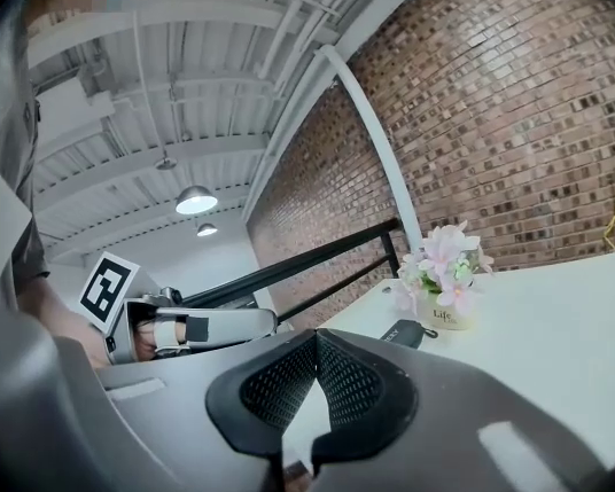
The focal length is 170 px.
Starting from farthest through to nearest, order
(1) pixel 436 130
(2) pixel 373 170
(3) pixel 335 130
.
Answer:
(3) pixel 335 130 > (2) pixel 373 170 > (1) pixel 436 130

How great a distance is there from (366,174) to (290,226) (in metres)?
1.68

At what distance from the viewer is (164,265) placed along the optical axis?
13.737ft

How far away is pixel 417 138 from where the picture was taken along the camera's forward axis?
2.859 feet

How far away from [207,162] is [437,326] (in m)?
3.54

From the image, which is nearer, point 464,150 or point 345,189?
point 464,150

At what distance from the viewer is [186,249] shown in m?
4.58

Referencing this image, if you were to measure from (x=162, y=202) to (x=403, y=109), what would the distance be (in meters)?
4.53

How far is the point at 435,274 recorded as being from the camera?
9.42 inches

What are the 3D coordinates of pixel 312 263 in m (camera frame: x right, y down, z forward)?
(0.025, 0.085, 0.846)

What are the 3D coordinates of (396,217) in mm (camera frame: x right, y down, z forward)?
(665, -216, 1197)

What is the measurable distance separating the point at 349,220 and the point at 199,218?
493.7 centimetres

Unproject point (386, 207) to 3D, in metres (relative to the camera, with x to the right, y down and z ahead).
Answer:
(0.606, -0.302, 1.245)

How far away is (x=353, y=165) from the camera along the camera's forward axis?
1.38 meters

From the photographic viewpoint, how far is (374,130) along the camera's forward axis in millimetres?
960

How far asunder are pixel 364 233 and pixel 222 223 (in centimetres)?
518.6

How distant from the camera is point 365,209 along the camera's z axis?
1426 mm

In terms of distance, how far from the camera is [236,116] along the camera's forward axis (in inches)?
76.21

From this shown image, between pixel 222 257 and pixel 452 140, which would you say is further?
pixel 222 257

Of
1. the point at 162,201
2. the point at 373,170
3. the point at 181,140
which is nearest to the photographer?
the point at 373,170

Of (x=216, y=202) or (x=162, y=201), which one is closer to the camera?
(x=216, y=202)

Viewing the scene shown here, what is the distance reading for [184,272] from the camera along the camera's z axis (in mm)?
4451

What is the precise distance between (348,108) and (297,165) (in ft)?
3.34
